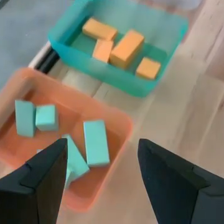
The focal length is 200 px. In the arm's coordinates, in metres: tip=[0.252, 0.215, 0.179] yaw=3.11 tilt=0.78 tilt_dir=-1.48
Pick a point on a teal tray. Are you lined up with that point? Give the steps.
Teal tray: pixel (140, 86)
Where the gripper would land if it went straight down: (113, 183)
Error right in the image ≈ 0.045 m
Error up in the image ≈ 0.125 m
Image right, in the arm's axes = (cos(yaw), sin(yaw)) = (cos(3.11), sin(3.11)) = (-1.000, 0.032)
Image up, in the arm's axes = (-sin(yaw), cos(yaw)) = (-0.032, -1.000)
Move = error right × image right + error up × image up = 0.045 × (-1.000, 0.032) + 0.125 × (-0.032, -1.000) = (-0.049, -0.124) m
New position = tip + move = (0.252, 0.215) + (-0.049, -0.124) = (0.203, 0.091) m
Distance to move = √((-0.049)² + (-0.124)²) = 0.133 m
Lined up (within 0.02 m)? 0.133 ≥ 0.02, so no
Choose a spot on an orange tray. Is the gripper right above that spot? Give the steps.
Orange tray: pixel (0, 133)
Where the gripper would land if it went straight down: (113, 183)
Error right in the image ≈ -0.172 m
Error up in the image ≈ 0.076 m
Image right, in the arm's axes = (cos(yaw), sin(yaw)) = (cos(3.11), sin(3.11)) = (-1.000, 0.032)
Image up, in the arm's axes = (-sin(yaw), cos(yaw)) = (-0.032, -1.000)
Move = error right × image right + error up × image up = -0.172 × (-1.000, 0.032) + 0.076 × (-0.032, -1.000) = (0.170, -0.082) m
New position = tip + move = (0.252, 0.215) + (0.170, -0.082) = (0.422, 0.133) m
Distance to move = √(0.170² + (-0.082)²) = 0.189 m
Lined up (within 0.02 m)? 0.189 ≥ 0.02, so no
